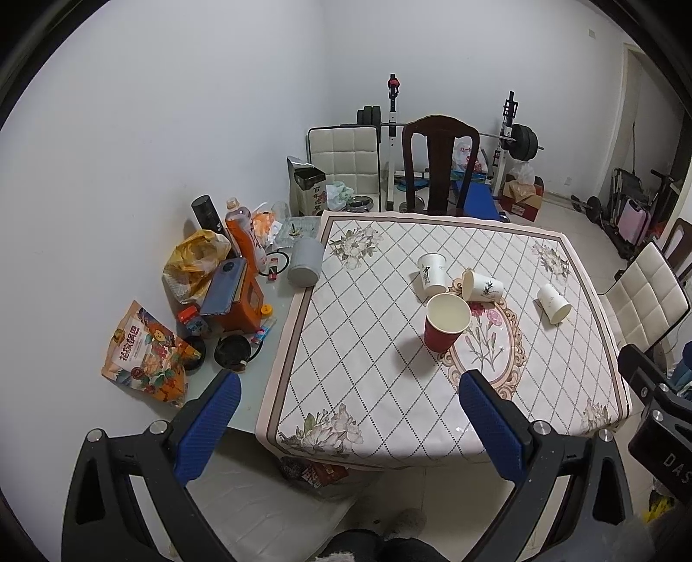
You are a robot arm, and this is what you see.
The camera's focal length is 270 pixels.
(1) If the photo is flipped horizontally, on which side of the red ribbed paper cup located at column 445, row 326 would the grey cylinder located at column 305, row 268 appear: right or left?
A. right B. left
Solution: A
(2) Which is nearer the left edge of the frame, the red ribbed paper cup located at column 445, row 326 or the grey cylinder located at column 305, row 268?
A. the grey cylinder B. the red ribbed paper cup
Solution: A
